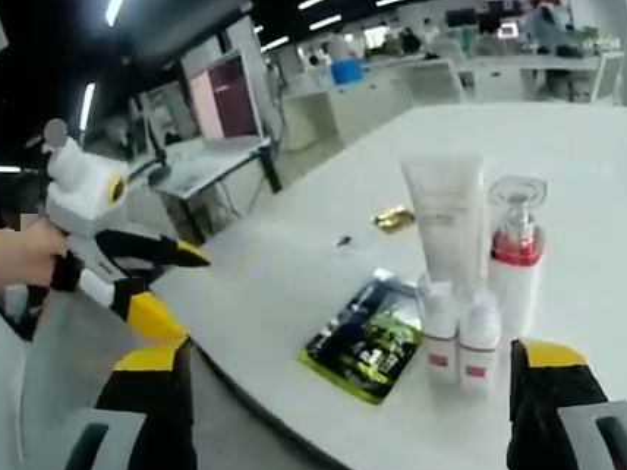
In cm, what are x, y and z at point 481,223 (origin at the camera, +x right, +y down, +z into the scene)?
(11.7, -0.7, 19.6)

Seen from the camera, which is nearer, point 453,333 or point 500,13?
point 453,333

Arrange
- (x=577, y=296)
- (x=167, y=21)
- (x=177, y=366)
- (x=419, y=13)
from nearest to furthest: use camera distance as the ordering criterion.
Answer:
1. (x=177, y=366)
2. (x=577, y=296)
3. (x=167, y=21)
4. (x=419, y=13)

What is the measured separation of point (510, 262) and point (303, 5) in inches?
212.55

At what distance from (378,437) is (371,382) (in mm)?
58

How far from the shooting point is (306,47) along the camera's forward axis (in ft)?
14.667

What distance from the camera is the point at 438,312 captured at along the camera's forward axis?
187 millimetres

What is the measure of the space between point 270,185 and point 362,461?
899 millimetres

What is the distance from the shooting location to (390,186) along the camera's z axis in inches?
24.28

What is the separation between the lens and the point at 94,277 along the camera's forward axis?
0.666ft

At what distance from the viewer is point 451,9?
3406 millimetres

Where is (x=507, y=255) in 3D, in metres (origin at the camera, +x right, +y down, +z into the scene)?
(0.129, 0.016, 0.179)

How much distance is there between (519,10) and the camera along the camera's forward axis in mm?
2804

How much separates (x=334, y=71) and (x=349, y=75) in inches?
6.66

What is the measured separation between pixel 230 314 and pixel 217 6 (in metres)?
0.603

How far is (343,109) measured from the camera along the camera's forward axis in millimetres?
2885

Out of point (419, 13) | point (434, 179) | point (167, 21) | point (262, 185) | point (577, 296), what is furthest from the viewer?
point (419, 13)

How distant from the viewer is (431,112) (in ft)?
3.460

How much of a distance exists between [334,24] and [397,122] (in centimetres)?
434.6

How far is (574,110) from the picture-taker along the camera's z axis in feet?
2.167

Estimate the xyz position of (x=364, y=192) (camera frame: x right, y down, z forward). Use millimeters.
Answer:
(104, -87, 631)

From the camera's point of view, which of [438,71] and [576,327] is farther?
[438,71]

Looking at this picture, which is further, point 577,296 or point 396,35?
point 396,35
